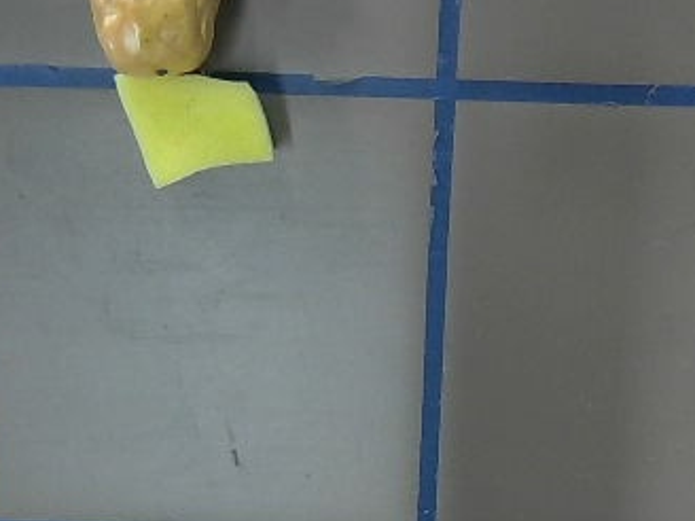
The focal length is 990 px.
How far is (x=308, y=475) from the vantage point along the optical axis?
51.8cm

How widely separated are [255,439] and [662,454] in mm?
213

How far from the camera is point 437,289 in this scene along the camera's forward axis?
497 millimetres

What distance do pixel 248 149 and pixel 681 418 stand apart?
0.26m

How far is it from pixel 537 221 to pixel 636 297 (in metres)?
0.06

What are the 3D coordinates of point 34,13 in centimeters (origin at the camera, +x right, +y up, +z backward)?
(-14.7, 11.6, -48.5)

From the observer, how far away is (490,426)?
0.51 metres

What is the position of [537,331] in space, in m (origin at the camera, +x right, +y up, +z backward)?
(0.096, -0.036, -0.498)

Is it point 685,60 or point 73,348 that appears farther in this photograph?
point 73,348

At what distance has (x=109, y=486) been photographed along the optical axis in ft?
1.72

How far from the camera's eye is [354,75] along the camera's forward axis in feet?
1.58

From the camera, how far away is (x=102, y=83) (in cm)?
48.8

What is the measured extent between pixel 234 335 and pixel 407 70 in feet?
0.52

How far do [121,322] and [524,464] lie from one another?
0.22 m

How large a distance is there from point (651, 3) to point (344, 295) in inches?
8.01

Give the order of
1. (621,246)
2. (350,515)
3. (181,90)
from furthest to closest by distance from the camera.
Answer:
1. (350,515)
2. (621,246)
3. (181,90)

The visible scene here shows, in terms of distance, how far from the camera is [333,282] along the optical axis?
499 millimetres

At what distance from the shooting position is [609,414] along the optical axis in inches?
19.80

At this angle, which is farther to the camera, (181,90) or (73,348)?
(73,348)

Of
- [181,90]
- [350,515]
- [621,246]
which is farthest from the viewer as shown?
[350,515]

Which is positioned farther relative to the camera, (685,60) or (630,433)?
(630,433)

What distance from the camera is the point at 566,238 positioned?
0.49m

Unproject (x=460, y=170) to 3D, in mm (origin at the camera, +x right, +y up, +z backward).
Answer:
(56, 44, -486)
